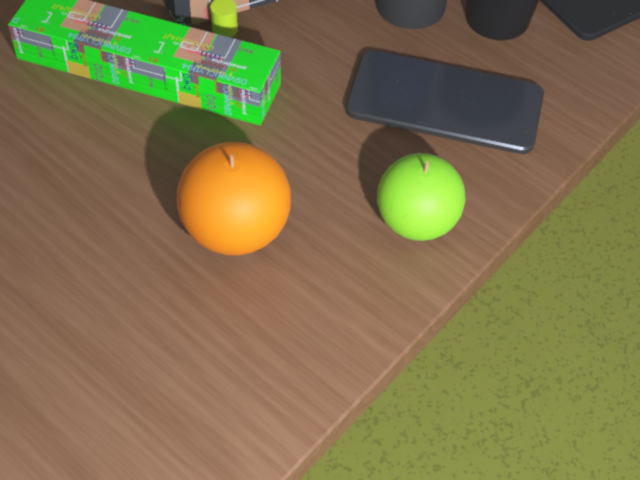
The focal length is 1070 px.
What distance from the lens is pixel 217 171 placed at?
712 mm

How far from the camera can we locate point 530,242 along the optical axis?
1580 mm

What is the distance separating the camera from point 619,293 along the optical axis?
5.032 ft

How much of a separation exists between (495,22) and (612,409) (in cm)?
73.0

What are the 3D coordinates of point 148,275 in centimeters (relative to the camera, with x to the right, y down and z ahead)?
(-12.0, 2.5, 74.9)

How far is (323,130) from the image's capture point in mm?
830

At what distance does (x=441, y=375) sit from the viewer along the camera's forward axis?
1.450 metres

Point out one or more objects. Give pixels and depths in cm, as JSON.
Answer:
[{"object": "box", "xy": [149, 56], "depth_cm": 81.6}]

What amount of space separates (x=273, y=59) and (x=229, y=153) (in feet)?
0.419

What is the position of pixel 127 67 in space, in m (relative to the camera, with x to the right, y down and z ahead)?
(-0.149, -0.133, 0.826)

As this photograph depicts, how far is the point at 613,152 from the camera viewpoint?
5.524 ft

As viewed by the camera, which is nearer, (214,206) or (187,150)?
(214,206)

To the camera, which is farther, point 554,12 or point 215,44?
point 554,12

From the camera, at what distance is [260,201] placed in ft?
2.332

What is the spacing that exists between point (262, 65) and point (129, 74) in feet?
0.347

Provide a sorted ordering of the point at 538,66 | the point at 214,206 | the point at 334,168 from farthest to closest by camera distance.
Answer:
the point at 538,66 → the point at 334,168 → the point at 214,206

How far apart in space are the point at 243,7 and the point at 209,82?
0.392 ft

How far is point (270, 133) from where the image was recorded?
0.826m
